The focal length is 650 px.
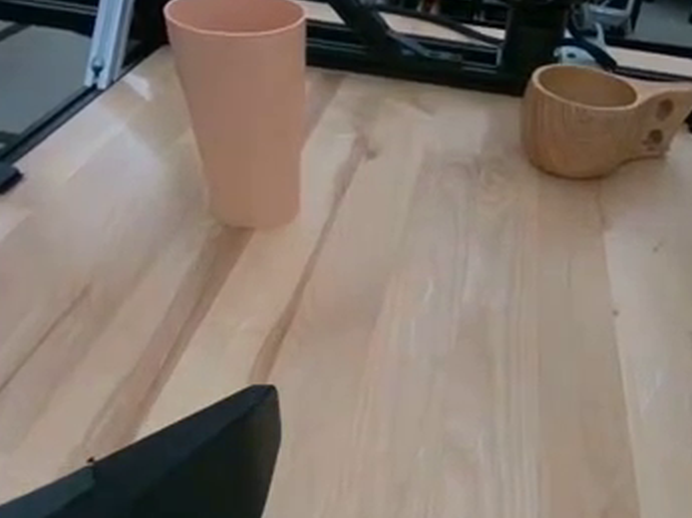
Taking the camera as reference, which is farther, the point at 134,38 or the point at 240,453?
the point at 134,38

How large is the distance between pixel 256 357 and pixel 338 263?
0.293 feet

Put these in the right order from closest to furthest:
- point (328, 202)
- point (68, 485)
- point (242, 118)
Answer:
point (68, 485) < point (242, 118) < point (328, 202)

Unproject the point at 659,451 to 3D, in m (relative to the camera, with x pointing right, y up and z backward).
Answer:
(0.156, -0.096, -0.296)

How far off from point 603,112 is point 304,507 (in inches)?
13.71

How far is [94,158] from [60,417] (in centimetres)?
24.2

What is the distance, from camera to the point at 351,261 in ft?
1.353

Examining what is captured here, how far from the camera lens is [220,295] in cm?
38.8

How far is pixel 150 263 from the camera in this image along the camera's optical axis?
41.1 cm

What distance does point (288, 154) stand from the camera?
415 millimetres

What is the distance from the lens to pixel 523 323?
36.8 centimetres

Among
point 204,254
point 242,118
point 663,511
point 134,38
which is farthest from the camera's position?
point 134,38

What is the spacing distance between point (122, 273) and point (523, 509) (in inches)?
10.41

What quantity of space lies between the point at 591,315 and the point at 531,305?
37 millimetres

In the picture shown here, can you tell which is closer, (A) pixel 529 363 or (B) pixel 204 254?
(A) pixel 529 363

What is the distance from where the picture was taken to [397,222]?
17.68 inches

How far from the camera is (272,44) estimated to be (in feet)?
1.181

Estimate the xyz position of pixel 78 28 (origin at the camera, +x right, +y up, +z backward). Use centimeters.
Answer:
(-26.0, 22.8, -70.5)

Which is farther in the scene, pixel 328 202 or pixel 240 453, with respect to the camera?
pixel 328 202

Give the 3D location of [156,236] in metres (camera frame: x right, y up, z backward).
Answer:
(-0.117, 0.013, -0.433)

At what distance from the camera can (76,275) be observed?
400 mm

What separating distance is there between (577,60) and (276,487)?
1.644ft

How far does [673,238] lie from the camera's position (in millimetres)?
440
